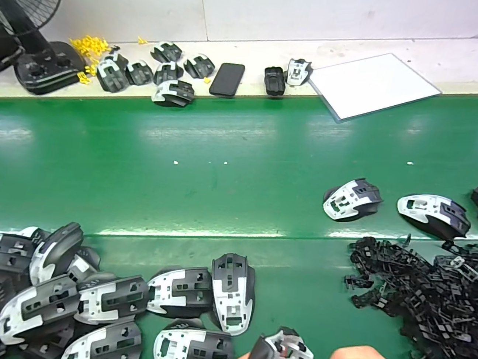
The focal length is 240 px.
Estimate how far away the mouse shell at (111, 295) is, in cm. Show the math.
Endpoints: (79, 299), (148, 299)
True size ≈ 10.7 cm
Size in the image = 148 − 79 = 69 px
Distance = focal length × true size ÷ size in the image = 240 × 10.7 ÷ 69 = 37.2 cm
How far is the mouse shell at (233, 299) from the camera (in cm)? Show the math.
Endpoints: (233, 253), (233, 336)
True size ≈ 13.5 cm
Size in the image = 336 − 253 = 83 px
Distance = focal length × true size ÷ size in the image = 240 × 13.5 ÷ 83 = 39.0 cm
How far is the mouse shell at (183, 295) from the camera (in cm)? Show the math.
Endpoints: (149, 292), (212, 292)
True size ≈ 10.3 cm
Size in the image = 212 − 149 = 63 px
Distance = focal length × true size ÷ size in the image = 240 × 10.3 ÷ 63 = 39.2 cm
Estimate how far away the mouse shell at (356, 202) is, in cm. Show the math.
Endpoints: (323, 210), (379, 192)
True size ≈ 11.7 cm
Size in the image = √((379 − 323)² + (210 − 192)²) = 59 px
Distance = focal length × true size ÷ size in the image = 240 × 11.7 ÷ 59 = 47.6 cm
